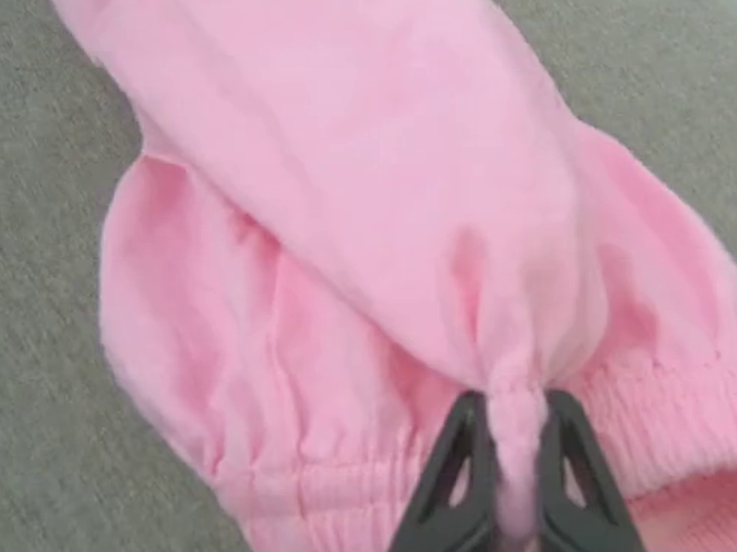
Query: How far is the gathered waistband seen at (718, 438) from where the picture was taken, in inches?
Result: The gathered waistband seen at (718, 438) has a depth from the camera of 5 in.
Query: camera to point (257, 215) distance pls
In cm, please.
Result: Relative to the camera, point (257, 215) sits at a depth of 16 cm.
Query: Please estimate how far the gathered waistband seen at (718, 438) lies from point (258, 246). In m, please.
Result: distance from the gathered waistband seen at (718, 438) to point (258, 246) is roughly 0.10 m
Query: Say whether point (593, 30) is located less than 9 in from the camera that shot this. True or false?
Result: False.
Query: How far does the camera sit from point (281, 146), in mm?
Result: Point (281, 146) lies at roughly 158 mm from the camera.
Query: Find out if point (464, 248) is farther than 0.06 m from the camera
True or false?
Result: True.
